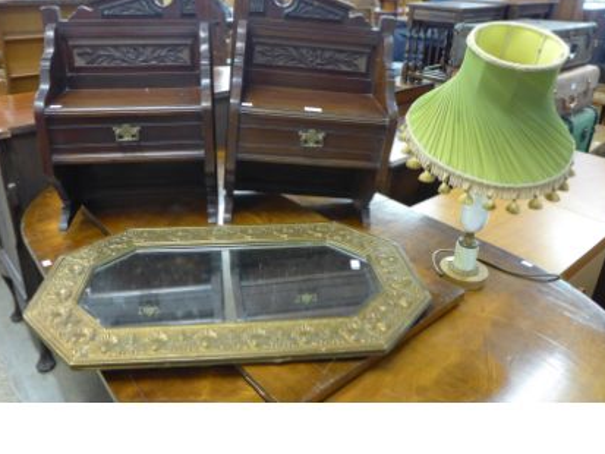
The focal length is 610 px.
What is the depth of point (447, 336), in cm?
118.7
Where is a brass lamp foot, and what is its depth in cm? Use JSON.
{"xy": [463, 277], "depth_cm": 132.0}
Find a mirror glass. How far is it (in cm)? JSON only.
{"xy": [229, 284], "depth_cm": 123.0}
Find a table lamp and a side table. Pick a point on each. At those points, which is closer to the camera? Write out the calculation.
Table lamp: pixel (494, 134), depth: about 109.4 cm
Side table: pixel (12, 186), depth: about 156.5 cm
Comparison: 109.4 < 156.5
Closer: table lamp
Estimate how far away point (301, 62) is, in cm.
151.0
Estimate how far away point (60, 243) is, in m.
1.422
